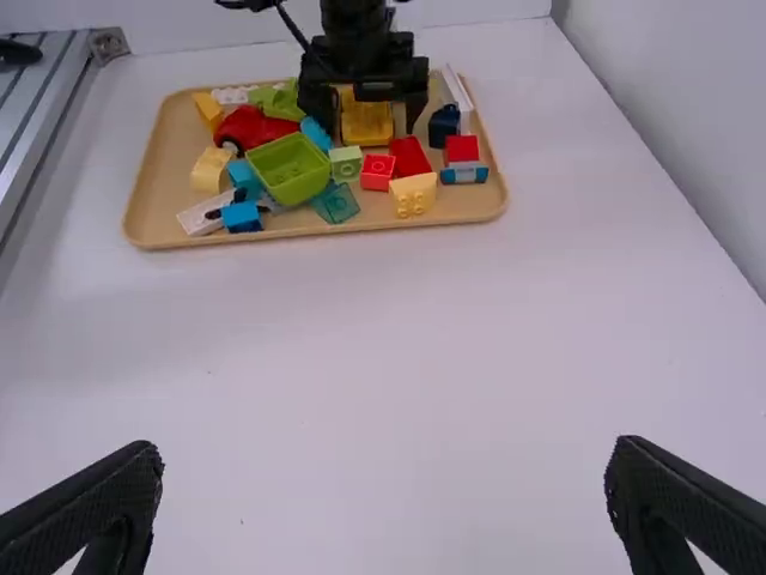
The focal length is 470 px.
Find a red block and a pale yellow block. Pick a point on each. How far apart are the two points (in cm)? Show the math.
Red block: at (377, 171), depth ≈ 46.9 cm
Pale yellow block: at (413, 194), depth ≈ 44.3 cm
Difference in the image plane ≈ 4.4 cm
Depth difference = 46.9 − 44.3 = 2.6 cm
Distance = √(difference in the image plane² + depth difference²) = √(4.4² + 2.6²) = 5.1 cm
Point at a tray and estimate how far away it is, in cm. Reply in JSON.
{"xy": [299, 229], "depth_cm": 44.2}
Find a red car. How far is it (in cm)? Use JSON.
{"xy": [254, 126], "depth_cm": 51.0}
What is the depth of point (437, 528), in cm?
30.1
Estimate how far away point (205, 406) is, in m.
0.352
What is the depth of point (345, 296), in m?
0.410
